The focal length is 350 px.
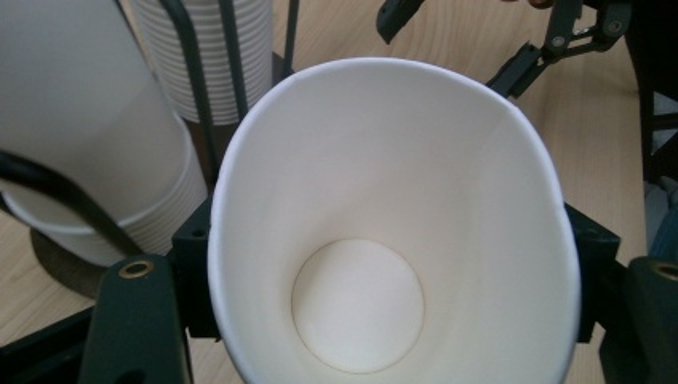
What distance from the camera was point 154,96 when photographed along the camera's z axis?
132 mm

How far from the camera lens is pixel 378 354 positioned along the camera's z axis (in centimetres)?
11.7

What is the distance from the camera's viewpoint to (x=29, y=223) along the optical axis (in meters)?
0.136

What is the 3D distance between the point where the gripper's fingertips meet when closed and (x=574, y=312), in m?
0.063

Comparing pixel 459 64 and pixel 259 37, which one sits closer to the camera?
pixel 259 37

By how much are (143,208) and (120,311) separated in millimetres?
99

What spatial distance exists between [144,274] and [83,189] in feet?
0.257

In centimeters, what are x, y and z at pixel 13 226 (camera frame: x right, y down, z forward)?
(-18.1, 1.9, 19.1)

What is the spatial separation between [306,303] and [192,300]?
0.202 ft

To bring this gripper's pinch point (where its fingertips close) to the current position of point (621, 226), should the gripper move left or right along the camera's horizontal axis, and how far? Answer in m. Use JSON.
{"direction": "right", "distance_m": 0.205}

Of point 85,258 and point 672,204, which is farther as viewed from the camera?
point 672,204

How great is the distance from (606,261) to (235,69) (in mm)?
170

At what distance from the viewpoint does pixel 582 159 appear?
29.1cm

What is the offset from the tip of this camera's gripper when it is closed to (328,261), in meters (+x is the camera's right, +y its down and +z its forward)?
(-0.014, 0.025, 0.023)

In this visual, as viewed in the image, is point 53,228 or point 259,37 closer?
point 53,228

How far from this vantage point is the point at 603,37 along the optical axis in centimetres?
16.5

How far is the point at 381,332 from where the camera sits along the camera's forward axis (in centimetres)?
11.9

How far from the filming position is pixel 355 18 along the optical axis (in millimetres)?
335

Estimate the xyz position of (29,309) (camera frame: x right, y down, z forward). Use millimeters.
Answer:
(-156, 59, 173)

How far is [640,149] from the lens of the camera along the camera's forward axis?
31.0 centimetres

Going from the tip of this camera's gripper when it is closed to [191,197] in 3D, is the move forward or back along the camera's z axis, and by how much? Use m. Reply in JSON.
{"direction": "forward", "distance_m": 0.061}

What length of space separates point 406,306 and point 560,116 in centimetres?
28.5

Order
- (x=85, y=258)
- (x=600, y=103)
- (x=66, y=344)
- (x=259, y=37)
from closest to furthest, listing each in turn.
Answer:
(x=66, y=344) < (x=85, y=258) < (x=259, y=37) < (x=600, y=103)

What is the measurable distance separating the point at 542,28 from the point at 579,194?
0.711ft

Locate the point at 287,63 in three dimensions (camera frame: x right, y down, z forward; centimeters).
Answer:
(-3.8, -9.3, 25.1)

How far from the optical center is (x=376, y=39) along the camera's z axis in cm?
32.4

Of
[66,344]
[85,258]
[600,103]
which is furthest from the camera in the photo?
[600,103]
